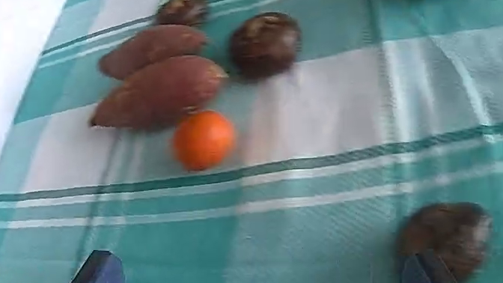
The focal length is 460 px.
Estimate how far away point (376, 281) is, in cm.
18.4
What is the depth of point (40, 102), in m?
0.37
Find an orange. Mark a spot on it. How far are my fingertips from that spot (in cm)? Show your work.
Where the fingertips would meet: pixel (265, 263), depth ≈ 12.9 cm
Orange: pixel (203, 140), depth ≈ 24.3 cm
Ahead = object depth - fingertip depth = 24.3 - 12.9 = 11.4 cm
Right of the fingertips ≈ -3.2 cm
Down from the fingertips ≈ -3.4 cm
Distance = √(ahead² + right² + down²) = √(11.4² + (-3.2)² + (-3.4)²) = 12.3 cm
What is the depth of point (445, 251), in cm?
15.5
